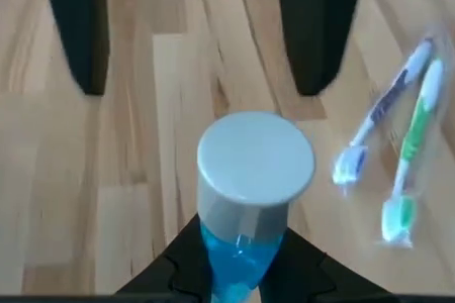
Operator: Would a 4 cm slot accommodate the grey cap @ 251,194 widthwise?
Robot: yes
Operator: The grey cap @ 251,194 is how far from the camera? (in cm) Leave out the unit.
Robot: 5.8
